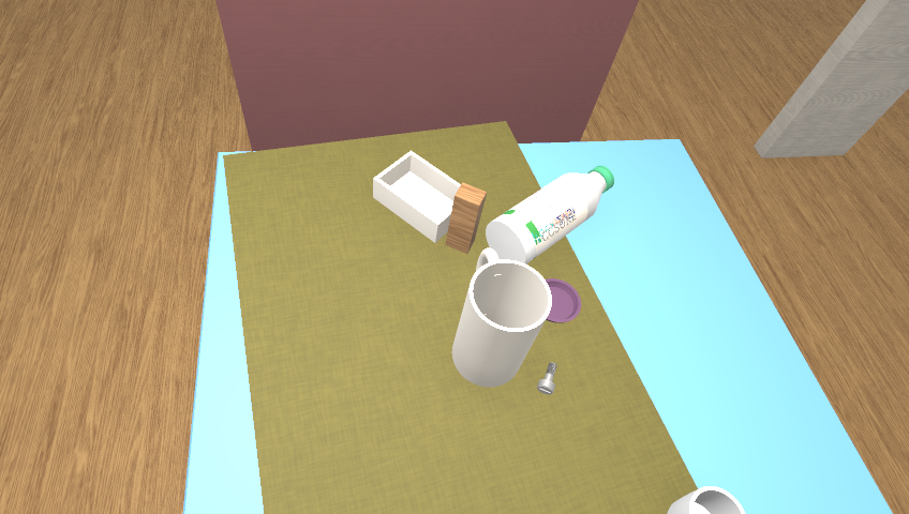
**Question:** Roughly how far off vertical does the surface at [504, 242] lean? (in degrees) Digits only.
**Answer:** 0

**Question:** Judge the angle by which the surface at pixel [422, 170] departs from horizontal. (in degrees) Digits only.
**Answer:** 89

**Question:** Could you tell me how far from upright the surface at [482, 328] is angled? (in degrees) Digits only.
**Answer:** 0

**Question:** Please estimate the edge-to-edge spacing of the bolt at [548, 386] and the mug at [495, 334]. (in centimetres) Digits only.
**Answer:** 2.1

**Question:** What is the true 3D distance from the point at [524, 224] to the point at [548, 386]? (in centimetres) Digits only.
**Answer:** 15.7

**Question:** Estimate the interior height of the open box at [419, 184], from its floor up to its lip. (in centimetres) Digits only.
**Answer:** 2.7

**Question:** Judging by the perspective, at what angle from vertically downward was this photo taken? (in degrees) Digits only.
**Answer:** 36

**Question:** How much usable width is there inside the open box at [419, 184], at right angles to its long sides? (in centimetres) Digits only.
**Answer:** 5.2

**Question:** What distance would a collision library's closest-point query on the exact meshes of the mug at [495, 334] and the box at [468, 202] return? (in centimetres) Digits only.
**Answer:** 4.5

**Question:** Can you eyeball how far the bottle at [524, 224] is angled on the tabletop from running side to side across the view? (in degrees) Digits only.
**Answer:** 42

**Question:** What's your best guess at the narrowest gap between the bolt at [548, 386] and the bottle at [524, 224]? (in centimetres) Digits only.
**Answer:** 10.0

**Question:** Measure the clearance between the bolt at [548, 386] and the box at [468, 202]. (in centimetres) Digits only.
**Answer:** 14.4

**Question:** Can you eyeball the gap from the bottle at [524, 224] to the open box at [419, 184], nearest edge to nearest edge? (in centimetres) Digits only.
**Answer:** 3.7

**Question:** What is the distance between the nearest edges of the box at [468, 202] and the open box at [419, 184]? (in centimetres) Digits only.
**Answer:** 0.4

